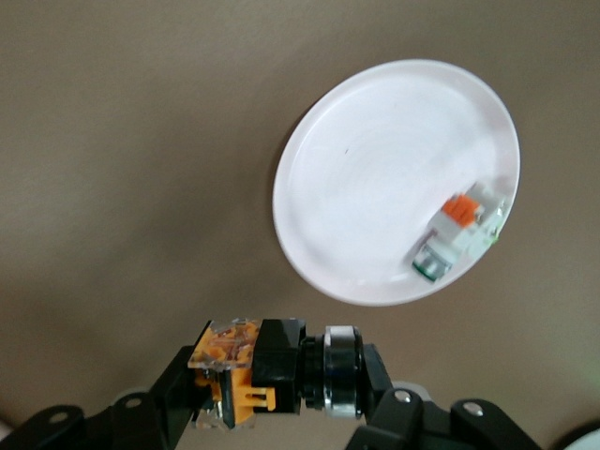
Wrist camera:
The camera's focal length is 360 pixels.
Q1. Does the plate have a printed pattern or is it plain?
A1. The plate is plain, with no printed pattern.

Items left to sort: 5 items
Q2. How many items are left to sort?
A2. There are 5 items left to sort.

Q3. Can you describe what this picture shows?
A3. A white plate with a small white, orange and clear object near its edge sits on a brownish surface, while black gripper jaws hold an orange, black and silver item in the foreground.

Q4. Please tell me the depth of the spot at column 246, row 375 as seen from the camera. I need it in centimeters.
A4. From the look of it, the spot at column 246, row 375 is 13.4 centimetres from the camera.

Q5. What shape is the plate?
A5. The plate is round.

